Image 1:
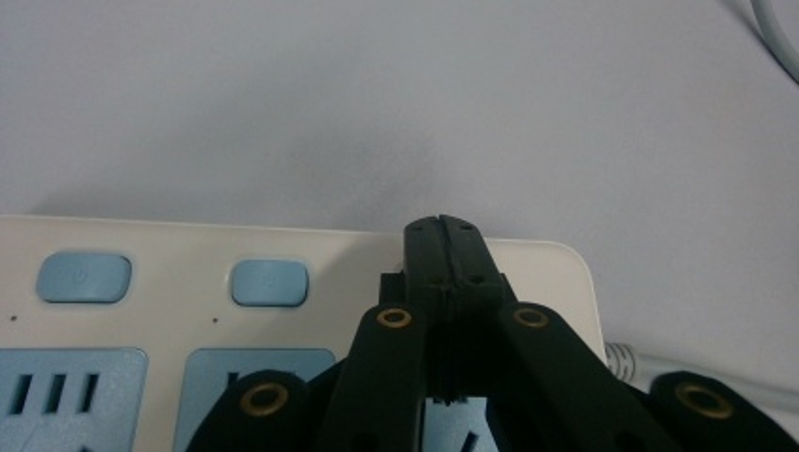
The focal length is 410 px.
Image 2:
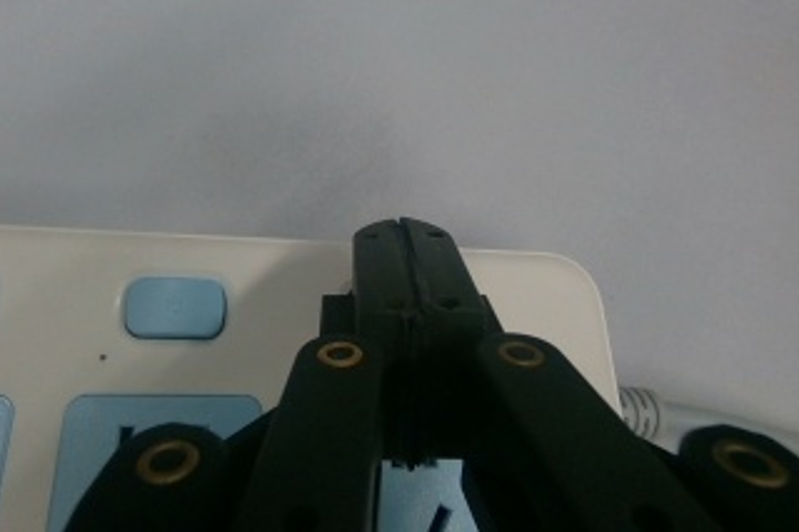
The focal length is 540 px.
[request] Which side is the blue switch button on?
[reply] Left
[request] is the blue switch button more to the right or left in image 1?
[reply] Left
